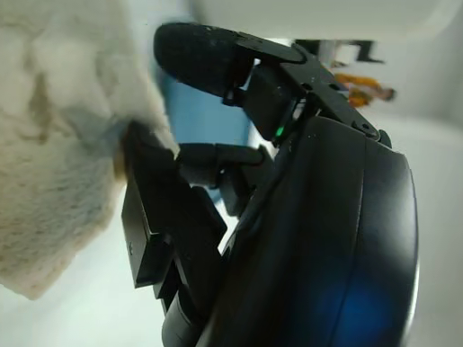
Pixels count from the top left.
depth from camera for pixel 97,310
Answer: 18.1 cm
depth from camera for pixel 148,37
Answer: 16.0 cm
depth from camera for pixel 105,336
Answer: 19.7 cm
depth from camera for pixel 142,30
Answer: 15.5 cm
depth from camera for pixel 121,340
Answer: 21.9 cm
